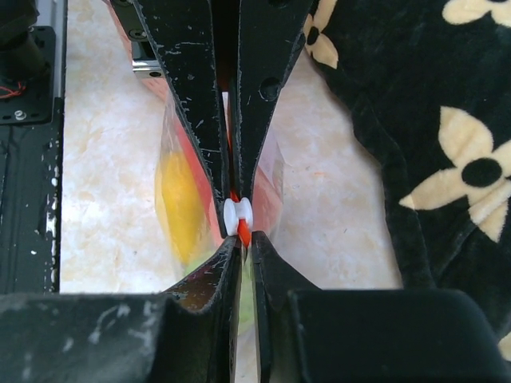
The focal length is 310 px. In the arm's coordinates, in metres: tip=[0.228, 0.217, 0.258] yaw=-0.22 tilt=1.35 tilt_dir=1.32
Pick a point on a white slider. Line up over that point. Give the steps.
White slider: pixel (235, 211)
Going straight down, the gripper lands at: (247, 236)
Offset right in the image ≈ -0.007 m
Offset up in the image ≈ 0.008 m
Image right, in the arm's axes = (cos(yaw), sin(yaw)) = (cos(-0.22), sin(-0.22)) = (0.976, -0.218)
Image up, in the arm's axes = (-sin(yaw), cos(yaw)) = (0.218, 0.976)
Move = offset right · image right + offset up · image up = -0.007 · (0.976, -0.218) + 0.008 · (0.218, 0.976) = (-0.005, 0.009) m
Target = tip + move = (0.228, 0.217) + (-0.005, 0.009) = (0.223, 0.226) m
Length of the move = √((-0.005)² + 0.009²) = 0.010 m
Already lined up (within 0.02 m)? 0.010 < 0.02, so yes
